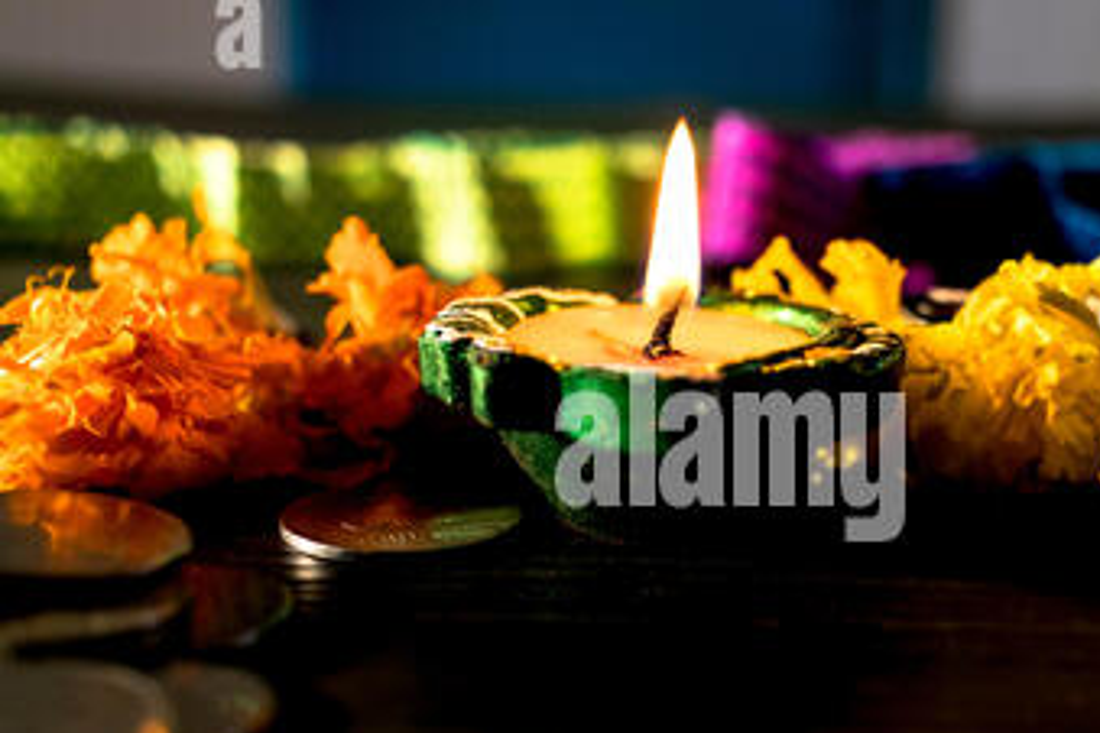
the coin on table at pixel column 391, row 523 z-depth	249 mm
depth at the lit diya lamp at pixel column 670, row 387	227 mm
the flame z-depth	248 mm
farther of point column 60, row 621 and point column 391, row 416	point column 391, row 416
